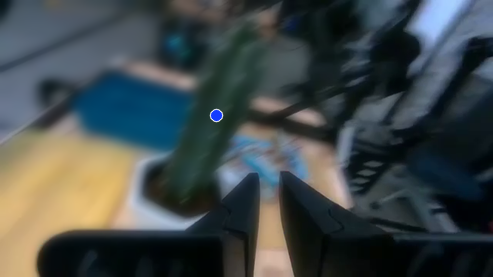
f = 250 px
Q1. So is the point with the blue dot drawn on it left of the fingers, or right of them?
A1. Hmm, left.

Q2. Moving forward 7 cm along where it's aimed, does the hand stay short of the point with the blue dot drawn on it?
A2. Yep

